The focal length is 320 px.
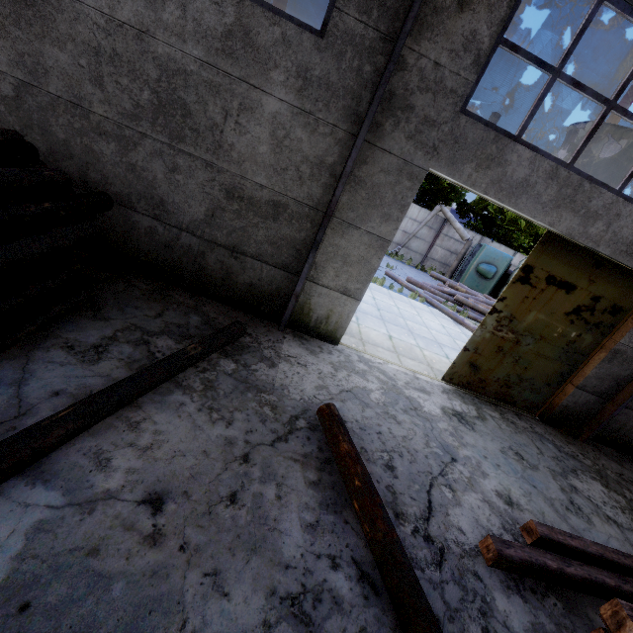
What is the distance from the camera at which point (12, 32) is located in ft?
15.7

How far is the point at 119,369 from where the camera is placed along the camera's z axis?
408 cm

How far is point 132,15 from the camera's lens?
15.4 feet

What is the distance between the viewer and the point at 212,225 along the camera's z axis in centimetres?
596

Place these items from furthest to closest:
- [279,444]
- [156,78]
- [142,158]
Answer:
1. [142,158]
2. [156,78]
3. [279,444]

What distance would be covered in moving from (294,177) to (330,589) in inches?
223

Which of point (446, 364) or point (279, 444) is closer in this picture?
point (279, 444)

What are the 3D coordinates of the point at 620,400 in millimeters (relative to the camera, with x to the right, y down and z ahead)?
(7121, 1957, 7410)

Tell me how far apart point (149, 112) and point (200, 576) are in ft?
20.8

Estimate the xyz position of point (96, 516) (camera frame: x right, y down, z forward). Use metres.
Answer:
(-1.84, 1.68, 2.65)

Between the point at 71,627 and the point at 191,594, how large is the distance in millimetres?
752

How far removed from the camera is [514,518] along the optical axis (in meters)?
4.61

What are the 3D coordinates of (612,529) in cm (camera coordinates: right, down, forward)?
(497, 358, 531)

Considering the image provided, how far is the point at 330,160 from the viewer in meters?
5.48

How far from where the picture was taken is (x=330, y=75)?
497cm

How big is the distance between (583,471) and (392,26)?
29.4ft

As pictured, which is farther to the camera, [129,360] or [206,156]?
[206,156]

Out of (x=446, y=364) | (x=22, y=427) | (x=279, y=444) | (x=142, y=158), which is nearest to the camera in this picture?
(x=22, y=427)

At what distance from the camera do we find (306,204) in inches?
228

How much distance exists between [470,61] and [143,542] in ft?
24.0

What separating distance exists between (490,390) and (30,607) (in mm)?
8374

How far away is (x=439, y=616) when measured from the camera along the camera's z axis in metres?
3.05
